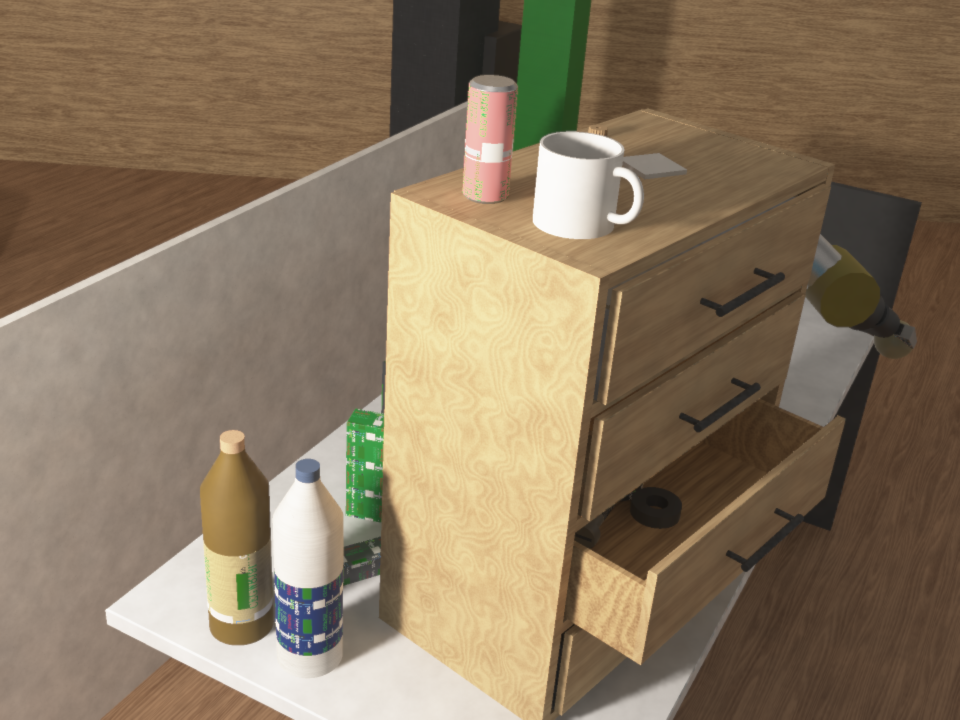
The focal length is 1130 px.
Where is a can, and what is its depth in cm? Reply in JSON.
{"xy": [489, 138], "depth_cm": 123.2}
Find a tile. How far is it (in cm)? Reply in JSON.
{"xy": [653, 166], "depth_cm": 140.3}
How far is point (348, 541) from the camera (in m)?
1.742
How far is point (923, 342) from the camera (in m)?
3.778
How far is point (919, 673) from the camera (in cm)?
242.4
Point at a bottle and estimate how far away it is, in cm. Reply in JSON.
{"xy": [308, 576], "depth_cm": 140.6}
